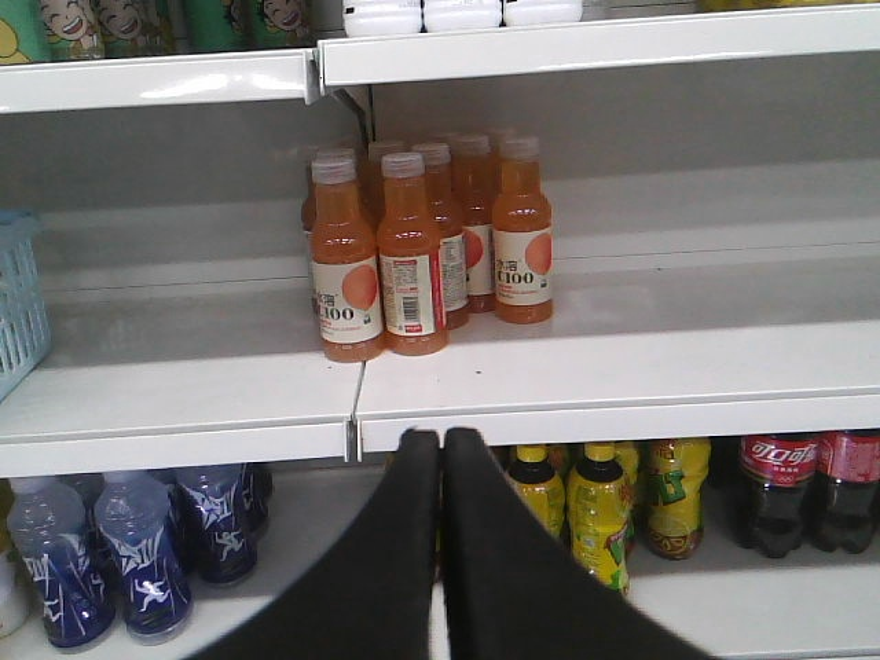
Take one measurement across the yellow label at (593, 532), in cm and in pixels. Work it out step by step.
True size ≈ 5.3 cm
Endpoints: (572, 532), (624, 532)
Size in the image = 624 − 572 = 52 px
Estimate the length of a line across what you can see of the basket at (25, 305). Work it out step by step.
True size ≈ 16.3 cm
Endpoints: (25, 212), (25, 376)
Size in the image = 376 − 212 = 164 px
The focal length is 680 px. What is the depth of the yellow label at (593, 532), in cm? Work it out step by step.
Depth = focal length × true size / size in the image = 680 × 5.3 / 52 = 69.3 cm
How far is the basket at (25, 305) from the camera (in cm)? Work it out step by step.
Depth = focal length × true size / size in the image = 680 × 16.3 / 164 = 67.6 cm
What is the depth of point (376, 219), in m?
0.677
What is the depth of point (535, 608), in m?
0.066
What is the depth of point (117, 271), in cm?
89.2
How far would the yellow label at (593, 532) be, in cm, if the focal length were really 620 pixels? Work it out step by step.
Depth = focal length × true size / size in the image = 620 × 5.3 / 52 = 63.2 cm
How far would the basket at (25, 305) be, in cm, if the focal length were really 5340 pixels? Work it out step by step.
Depth = focal length × true size / size in the image = 5340 × 16.3 / 164 = 530.7 cm
